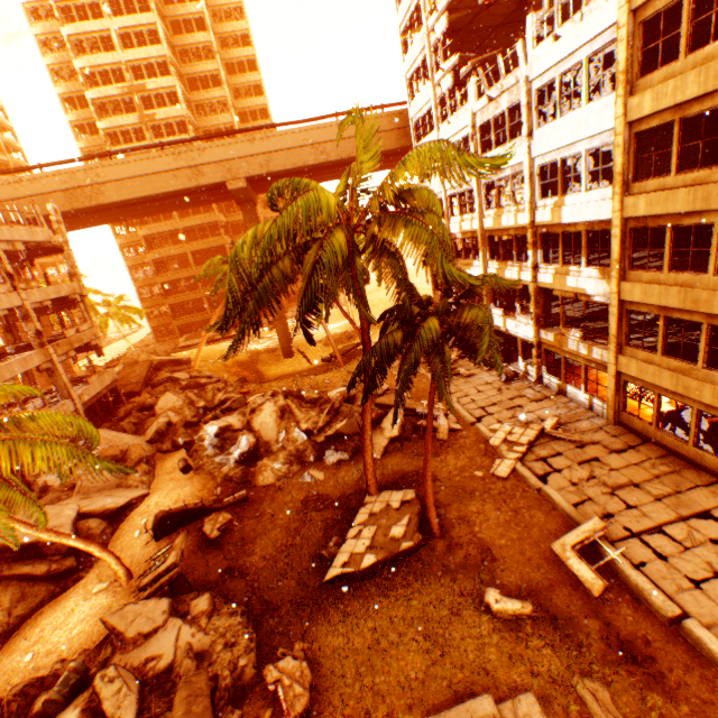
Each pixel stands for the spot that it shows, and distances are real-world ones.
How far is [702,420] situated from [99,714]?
68.2ft

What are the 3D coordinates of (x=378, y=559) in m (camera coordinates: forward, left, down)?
(11.11, -0.61, 6.20)

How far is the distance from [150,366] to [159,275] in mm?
23586

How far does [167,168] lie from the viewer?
29.3 metres

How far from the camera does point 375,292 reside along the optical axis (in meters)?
61.9

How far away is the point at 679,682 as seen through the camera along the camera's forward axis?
765 cm

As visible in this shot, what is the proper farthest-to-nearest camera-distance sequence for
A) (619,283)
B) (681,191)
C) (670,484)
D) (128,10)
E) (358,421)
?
1. (128,10)
2. (358,421)
3. (619,283)
4. (670,484)
5. (681,191)

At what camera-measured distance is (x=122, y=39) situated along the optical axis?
41812 millimetres

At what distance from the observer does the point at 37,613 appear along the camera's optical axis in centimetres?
1221

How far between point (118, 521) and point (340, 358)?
18.0m

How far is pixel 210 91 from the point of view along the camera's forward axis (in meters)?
46.8

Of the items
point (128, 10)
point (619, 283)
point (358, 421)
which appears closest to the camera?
point (619, 283)

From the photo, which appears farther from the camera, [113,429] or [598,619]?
[113,429]

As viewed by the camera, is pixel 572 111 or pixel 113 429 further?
pixel 113 429

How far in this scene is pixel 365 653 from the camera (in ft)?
28.4

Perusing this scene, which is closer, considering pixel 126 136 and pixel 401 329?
pixel 401 329

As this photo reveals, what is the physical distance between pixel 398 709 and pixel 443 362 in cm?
757

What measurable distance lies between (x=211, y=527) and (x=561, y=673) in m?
11.8

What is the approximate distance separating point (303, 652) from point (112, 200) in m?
34.6

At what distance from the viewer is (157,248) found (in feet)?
164

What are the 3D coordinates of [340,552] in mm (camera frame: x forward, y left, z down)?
(11992, 618, 6465)

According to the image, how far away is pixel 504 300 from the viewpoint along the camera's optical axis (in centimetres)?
2678

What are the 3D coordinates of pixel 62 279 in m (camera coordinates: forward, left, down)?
(60.03, 49.62, -13.23)
